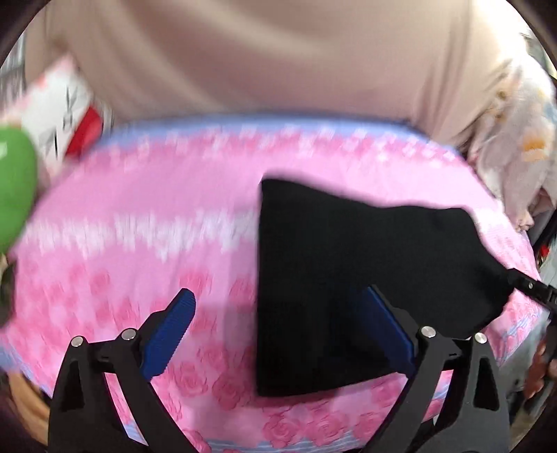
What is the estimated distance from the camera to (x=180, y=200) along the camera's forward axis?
11.92 inches

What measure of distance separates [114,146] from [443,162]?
960 millimetres

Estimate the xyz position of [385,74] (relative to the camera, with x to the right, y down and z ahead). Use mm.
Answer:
(274, -385, 388)

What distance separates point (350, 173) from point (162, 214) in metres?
0.333

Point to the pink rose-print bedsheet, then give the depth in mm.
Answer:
[139,244], 242 mm

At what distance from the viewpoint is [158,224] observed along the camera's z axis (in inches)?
10.52

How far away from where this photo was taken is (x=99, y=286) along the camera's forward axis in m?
0.190

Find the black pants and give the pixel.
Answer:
(348, 264)

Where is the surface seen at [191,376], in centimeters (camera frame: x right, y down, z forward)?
(-7.7, 13.5, 14.5)

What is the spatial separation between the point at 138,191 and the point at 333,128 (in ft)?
1.611

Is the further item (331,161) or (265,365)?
(331,161)

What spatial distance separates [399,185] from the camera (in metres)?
0.369

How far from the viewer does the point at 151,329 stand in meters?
0.070

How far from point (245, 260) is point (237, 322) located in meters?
0.074

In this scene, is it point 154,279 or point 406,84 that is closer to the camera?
point 154,279

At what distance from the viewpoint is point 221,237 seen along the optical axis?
25.9 centimetres

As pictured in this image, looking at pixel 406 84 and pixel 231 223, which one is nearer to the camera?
pixel 231 223

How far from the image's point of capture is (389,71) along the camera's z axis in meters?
0.379

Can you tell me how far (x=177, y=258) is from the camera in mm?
233
